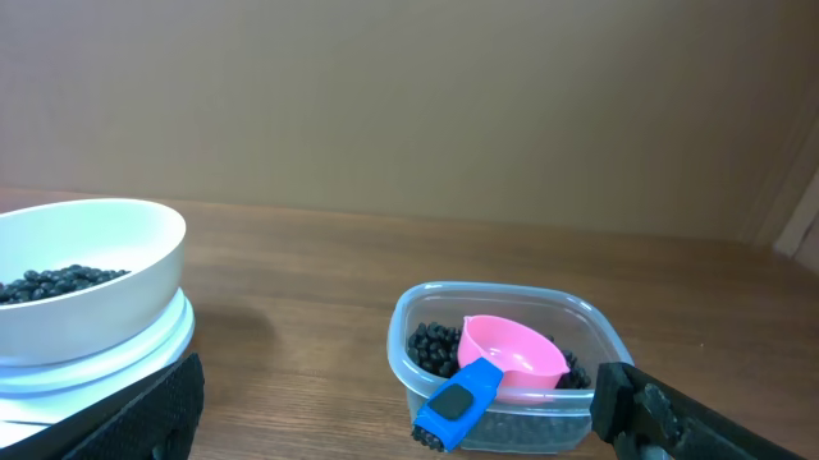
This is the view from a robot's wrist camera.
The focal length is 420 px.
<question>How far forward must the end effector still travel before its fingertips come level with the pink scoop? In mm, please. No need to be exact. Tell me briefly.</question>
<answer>About 179 millimeters.</answer>
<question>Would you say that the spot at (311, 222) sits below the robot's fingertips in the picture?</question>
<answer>No.</answer>
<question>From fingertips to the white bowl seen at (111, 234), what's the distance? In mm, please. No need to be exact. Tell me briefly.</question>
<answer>I estimate 387 millimeters.</answer>
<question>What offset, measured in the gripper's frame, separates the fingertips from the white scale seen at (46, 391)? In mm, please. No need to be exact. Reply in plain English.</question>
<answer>To get to the white scale: 236 millimeters to the left, 138 millimeters down and 127 millimeters forward.</answer>
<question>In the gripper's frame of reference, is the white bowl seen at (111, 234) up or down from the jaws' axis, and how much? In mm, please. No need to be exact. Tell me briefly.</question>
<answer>Go 88 millimeters down.</answer>
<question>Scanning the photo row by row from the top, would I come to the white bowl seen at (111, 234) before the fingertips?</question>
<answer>Yes.</answer>
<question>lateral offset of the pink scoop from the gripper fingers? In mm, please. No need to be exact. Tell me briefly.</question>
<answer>For the pink scoop: 70 millimeters to the right.</answer>
